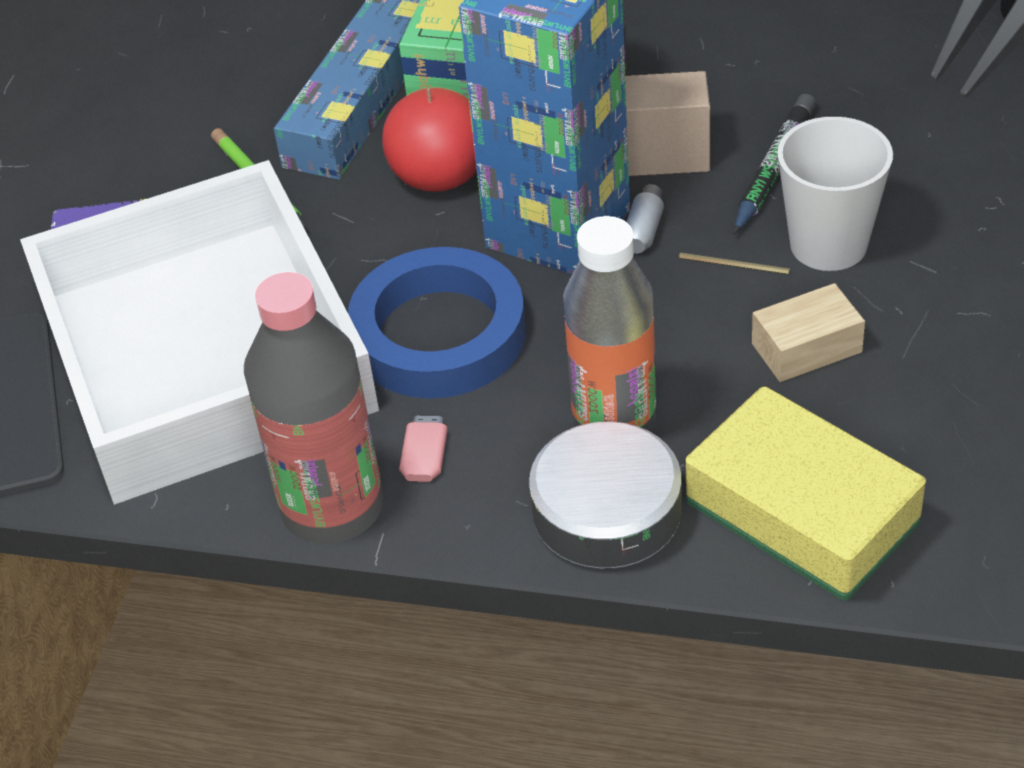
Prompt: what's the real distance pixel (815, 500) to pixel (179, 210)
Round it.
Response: 46 cm

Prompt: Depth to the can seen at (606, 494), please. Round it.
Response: 103 cm

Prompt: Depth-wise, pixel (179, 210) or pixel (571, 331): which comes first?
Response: pixel (571, 331)

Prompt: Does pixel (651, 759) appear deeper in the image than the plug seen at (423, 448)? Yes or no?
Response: yes

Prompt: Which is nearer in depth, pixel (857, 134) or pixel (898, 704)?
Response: pixel (857, 134)

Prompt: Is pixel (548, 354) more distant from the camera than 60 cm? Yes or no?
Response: yes

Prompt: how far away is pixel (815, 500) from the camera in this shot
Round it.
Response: 101 cm

